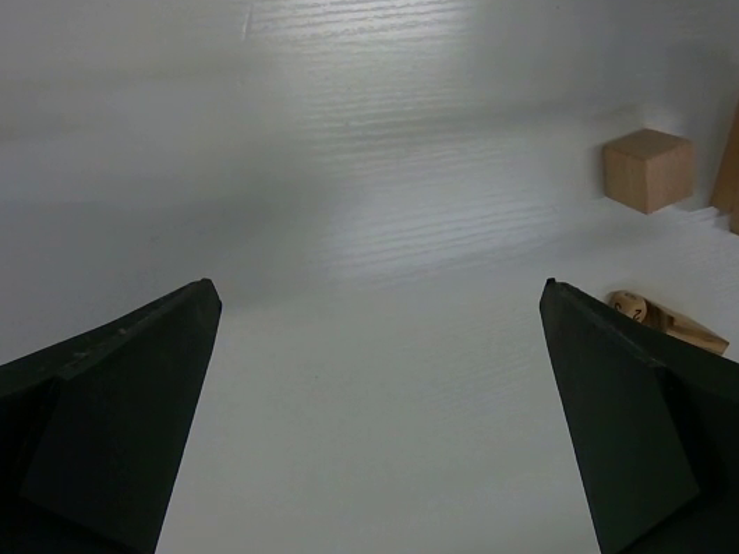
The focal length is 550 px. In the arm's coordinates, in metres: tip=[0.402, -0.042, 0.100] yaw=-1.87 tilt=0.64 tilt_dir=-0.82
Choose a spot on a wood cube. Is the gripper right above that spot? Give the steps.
Wood cube: pixel (649, 165)
Where the gripper would land: (309, 204)
Offset right in the picture ≈ 0.155 m
Offset up in the picture ≈ 0.009 m
Picture right, in the arm's axes = (cos(yaw), sin(yaw)) = (cos(-1.87), sin(-1.87)) = (-0.295, -0.956)
Picture up, in the arm's axes = (-sin(yaw), cos(yaw)) = (0.956, -0.295)
Move = offset right * picture right + offset up * picture up = 0.155 * (-0.295, -0.956) + 0.009 * (0.956, -0.295) = (-0.037, -0.151) m
Target = tip + move = (0.402, -0.042) + (-0.037, -0.151) = (0.365, -0.193) m
Distance to move = sqrt((-0.037)^2 + (-0.151)^2) = 0.155 m
Lined up (within 0.02 m)? 0.155 >= 0.02, so no
